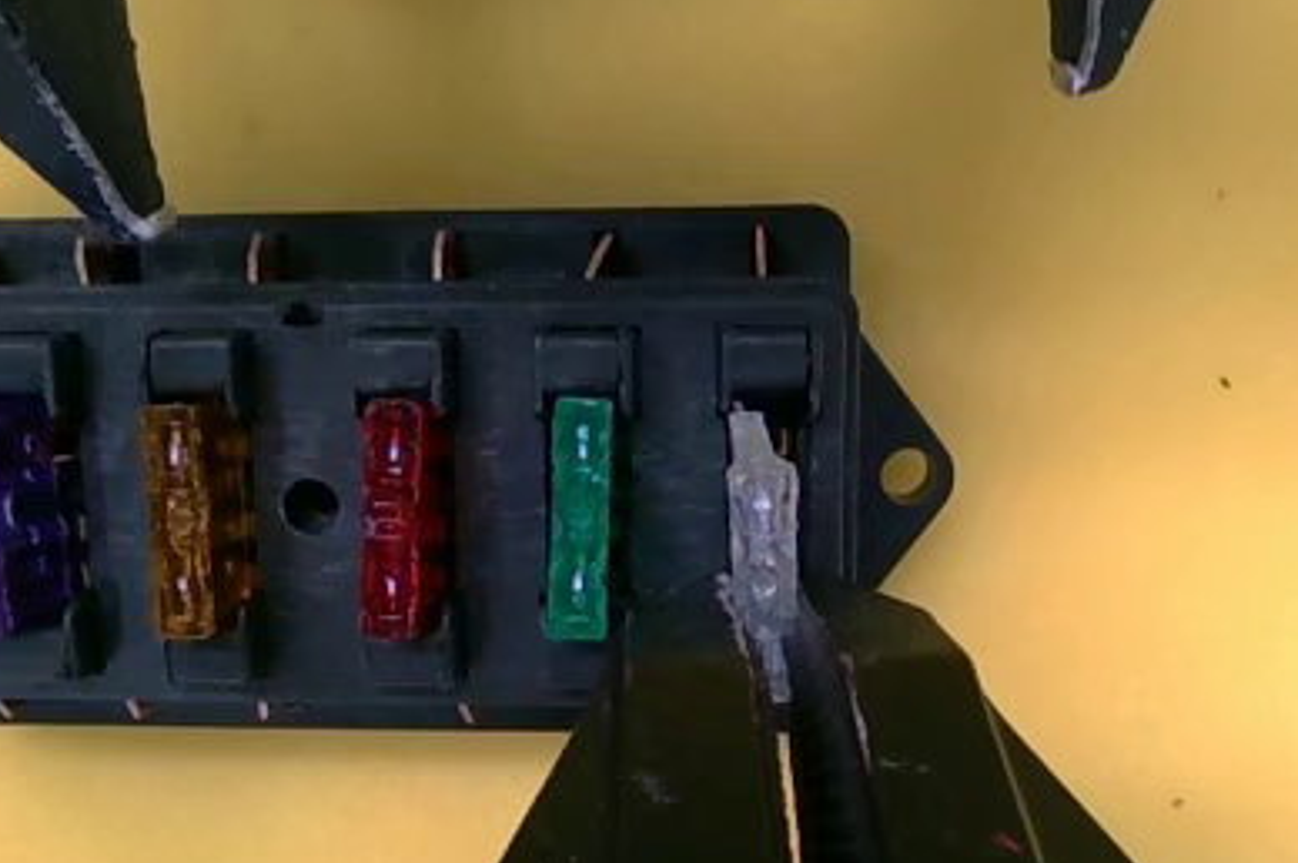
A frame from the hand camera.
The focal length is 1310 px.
(1) How far would I have to move to get from the green fuse at (580, 550) to the purple fuse at (8, 540) in a straight line (cm)? No need to be exact. Format: JSON
Solution: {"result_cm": 5}
(2) Need the red fuse at (399, 426)'s length. Use cm. No need to be exact. Format: JSON
Solution: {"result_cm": 2}
(3) Tell me the distance between the camera and the green fuse at (580, 550). Use cm. No need to be exact. Format: JSON
Solution: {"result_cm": 11}
